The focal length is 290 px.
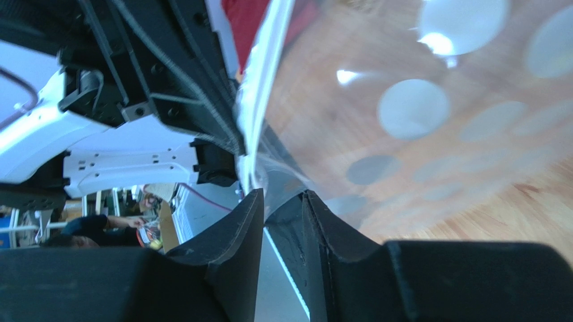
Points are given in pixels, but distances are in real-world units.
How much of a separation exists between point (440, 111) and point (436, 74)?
4.4 cm

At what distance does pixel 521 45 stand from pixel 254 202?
0.312 m

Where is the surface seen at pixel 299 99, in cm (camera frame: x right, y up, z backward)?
(3.0, 11.2, -53.2)

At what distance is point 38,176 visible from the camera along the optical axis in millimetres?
405

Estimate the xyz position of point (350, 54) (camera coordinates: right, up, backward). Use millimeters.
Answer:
(103, 161, -439)

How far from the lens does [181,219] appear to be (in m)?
1.028

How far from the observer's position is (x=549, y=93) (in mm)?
256

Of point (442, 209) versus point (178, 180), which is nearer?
point (442, 209)

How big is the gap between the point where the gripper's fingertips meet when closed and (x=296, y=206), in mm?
385

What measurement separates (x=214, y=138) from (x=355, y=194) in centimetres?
29.4

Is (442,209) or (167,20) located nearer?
(167,20)

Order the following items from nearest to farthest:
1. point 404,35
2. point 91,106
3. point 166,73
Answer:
point 166,73
point 91,106
point 404,35

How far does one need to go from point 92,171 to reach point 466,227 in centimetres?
50.9

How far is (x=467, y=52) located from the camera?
31.0 centimetres

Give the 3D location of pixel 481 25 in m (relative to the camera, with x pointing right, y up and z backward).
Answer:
(0.208, 0.142, -0.300)

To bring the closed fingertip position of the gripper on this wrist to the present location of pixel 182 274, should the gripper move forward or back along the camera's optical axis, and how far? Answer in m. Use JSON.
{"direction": "back", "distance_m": 0.104}

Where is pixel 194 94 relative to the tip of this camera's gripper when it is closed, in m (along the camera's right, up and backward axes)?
(-0.051, 0.056, -0.019)

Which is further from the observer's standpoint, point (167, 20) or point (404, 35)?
point (404, 35)

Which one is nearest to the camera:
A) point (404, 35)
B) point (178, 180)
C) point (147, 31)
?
point (147, 31)

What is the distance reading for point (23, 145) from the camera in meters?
0.320

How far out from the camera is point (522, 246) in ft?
0.110

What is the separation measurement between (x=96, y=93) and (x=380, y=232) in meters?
0.367

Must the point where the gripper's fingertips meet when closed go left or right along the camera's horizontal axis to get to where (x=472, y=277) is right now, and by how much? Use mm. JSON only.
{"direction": "right", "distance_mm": 21}

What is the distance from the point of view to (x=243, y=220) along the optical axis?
3.87 inches

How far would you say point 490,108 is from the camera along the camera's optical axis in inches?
11.45

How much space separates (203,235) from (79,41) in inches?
8.77

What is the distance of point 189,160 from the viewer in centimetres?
50.0
